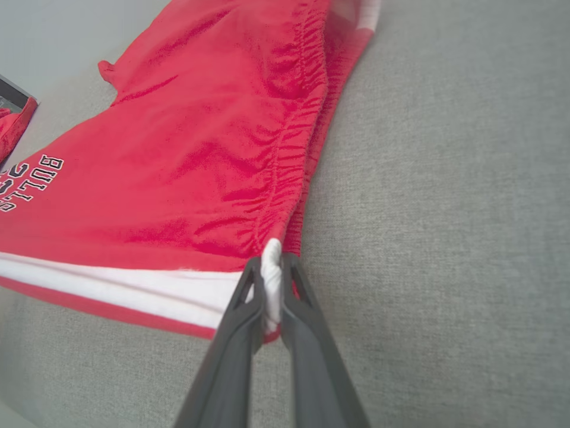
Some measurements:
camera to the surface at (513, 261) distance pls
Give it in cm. 10.3 centimetres
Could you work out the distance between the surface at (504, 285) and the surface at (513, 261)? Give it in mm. 9 millimetres
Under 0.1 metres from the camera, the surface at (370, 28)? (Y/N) N
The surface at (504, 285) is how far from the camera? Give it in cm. 10.2 centimetres
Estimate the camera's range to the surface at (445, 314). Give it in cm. 10.6 centimetres
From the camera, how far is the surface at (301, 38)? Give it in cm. 16.6 centimetres
